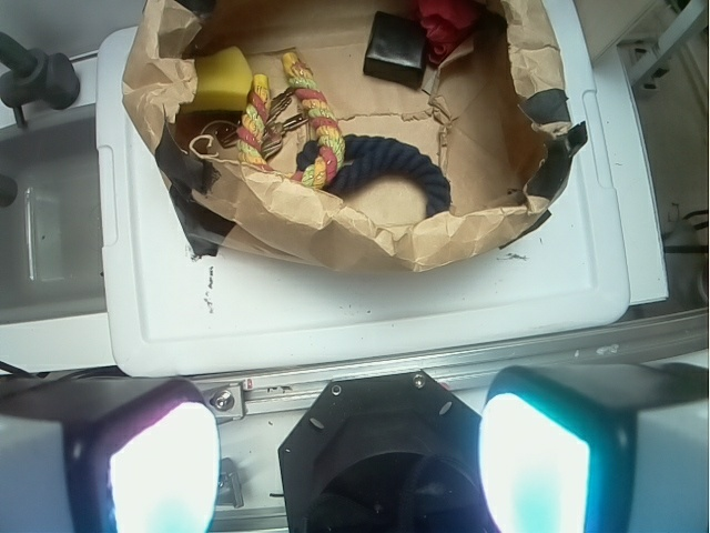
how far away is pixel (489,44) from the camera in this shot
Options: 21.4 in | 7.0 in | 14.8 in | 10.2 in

10.2 in

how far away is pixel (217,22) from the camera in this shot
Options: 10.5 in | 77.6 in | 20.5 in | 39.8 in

10.5 in

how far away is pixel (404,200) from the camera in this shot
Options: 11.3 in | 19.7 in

11.3 in

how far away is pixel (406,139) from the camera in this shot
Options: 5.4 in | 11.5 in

11.5 in

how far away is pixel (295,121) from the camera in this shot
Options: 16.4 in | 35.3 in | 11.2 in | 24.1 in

11.2 in

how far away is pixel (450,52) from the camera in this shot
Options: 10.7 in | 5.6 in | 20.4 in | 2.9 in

10.7 in

